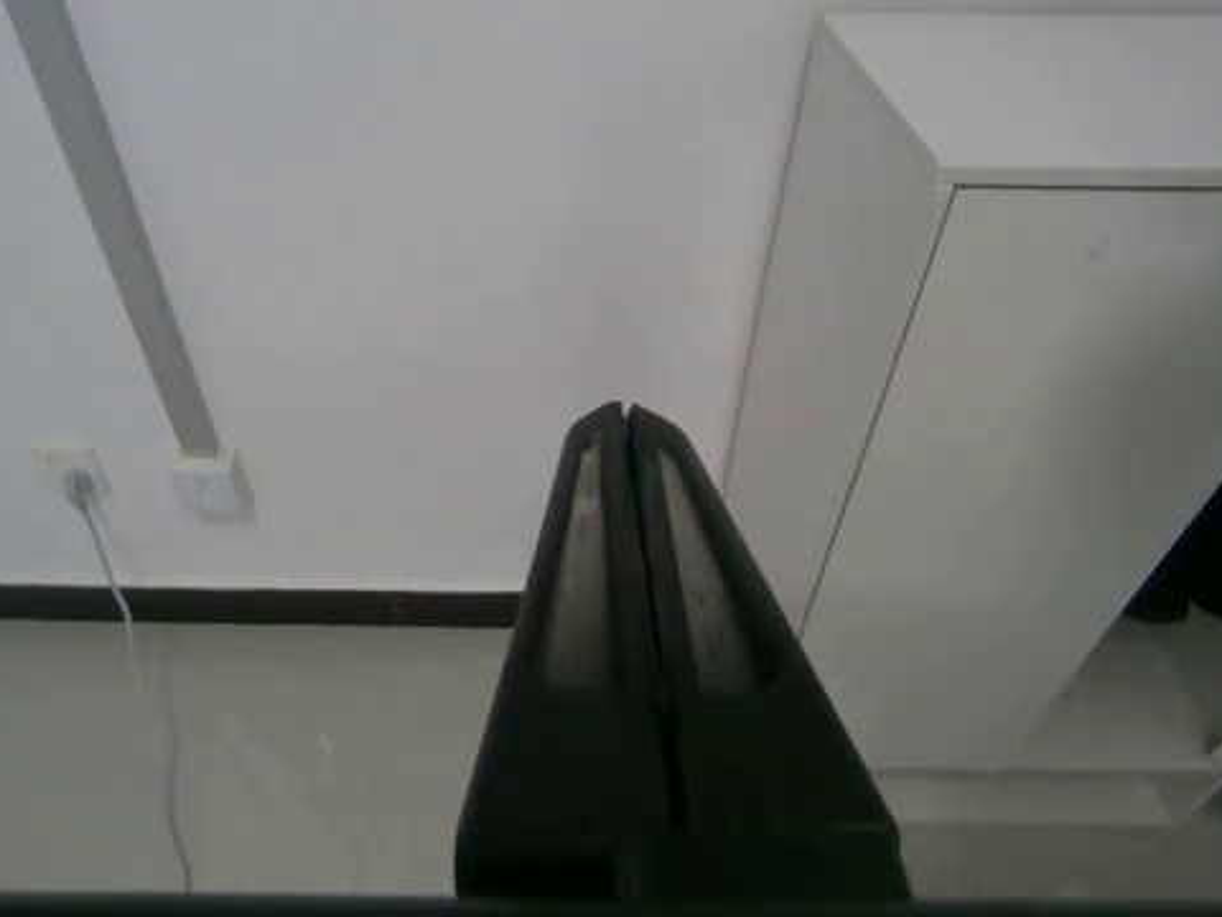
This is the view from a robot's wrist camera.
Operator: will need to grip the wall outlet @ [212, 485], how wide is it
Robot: about 7.2 centimetres
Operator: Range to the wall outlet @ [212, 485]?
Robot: about 84.6 centimetres
